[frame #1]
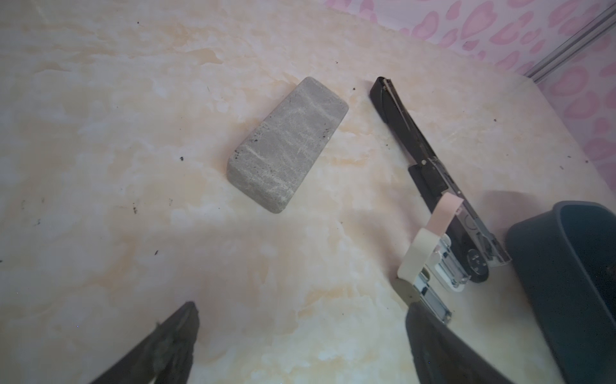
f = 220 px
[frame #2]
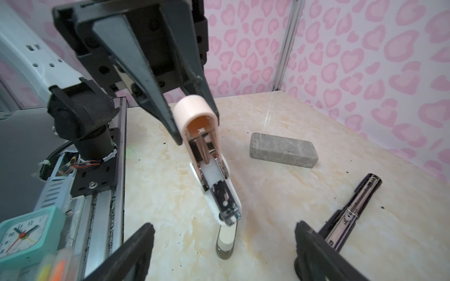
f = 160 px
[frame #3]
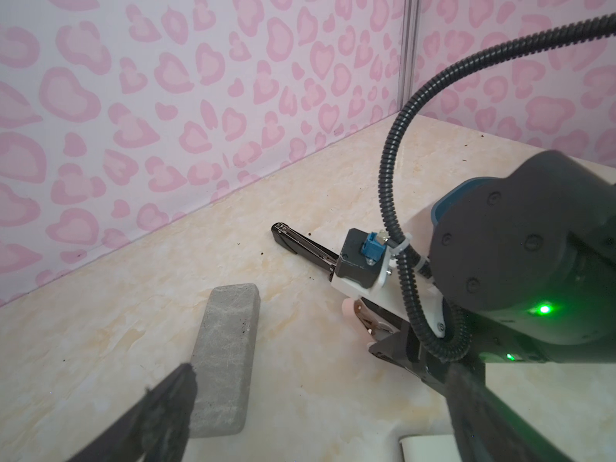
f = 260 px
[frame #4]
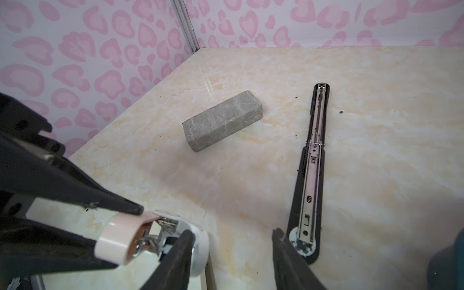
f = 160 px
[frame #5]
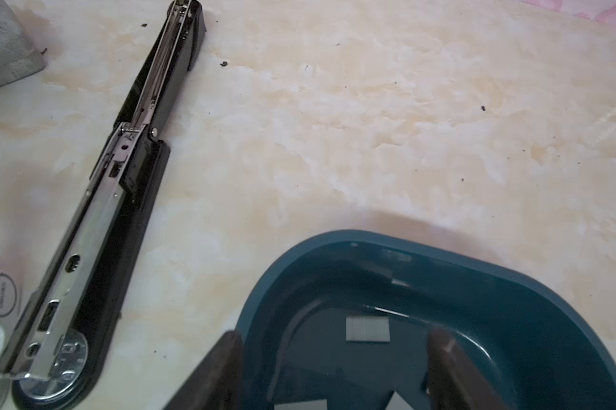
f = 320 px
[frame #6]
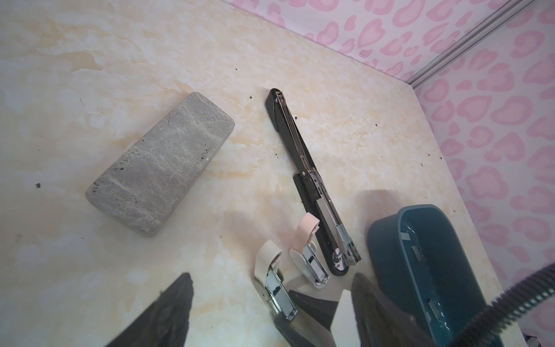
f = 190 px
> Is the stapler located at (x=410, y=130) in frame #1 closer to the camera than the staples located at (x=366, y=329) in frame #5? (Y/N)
N
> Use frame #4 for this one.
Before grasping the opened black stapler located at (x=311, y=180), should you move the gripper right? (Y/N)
Y
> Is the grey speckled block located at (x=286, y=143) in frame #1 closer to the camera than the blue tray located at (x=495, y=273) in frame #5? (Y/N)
N
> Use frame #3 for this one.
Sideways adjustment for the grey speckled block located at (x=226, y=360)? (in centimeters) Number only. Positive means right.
-10.1
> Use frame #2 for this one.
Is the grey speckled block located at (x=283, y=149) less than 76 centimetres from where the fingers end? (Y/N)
Y
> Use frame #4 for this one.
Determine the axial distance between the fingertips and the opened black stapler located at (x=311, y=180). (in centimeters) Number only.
10.4
